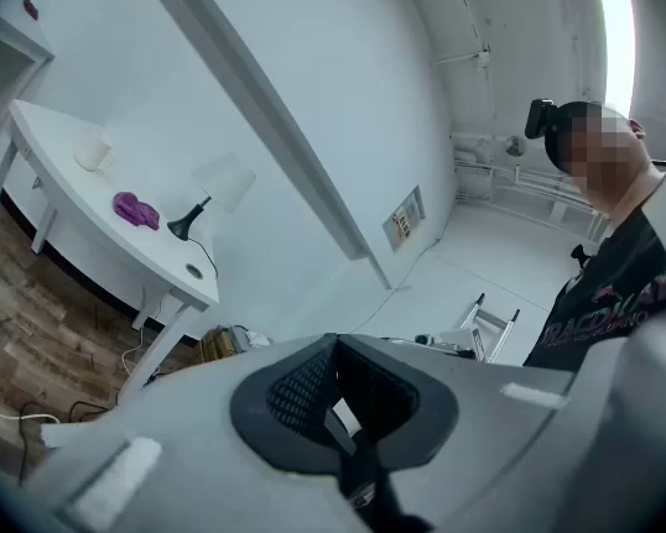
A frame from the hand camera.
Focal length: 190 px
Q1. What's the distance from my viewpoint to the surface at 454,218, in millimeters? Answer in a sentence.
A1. The distance between the lens and the surface at 454,218 is 2176 mm.

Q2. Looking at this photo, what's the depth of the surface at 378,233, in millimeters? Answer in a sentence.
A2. From where the picture was taken, the surface at 378,233 is about 1453 mm away.

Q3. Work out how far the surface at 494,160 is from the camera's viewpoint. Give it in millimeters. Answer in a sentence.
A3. The distance between the lens and the surface at 494,160 is 1405 mm.

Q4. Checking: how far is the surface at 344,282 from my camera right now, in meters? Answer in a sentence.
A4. The camera sees the surface at 344,282 at a depth of 1.650 m.

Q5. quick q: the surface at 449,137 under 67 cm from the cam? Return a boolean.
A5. false

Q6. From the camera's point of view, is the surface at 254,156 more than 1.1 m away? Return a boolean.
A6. false

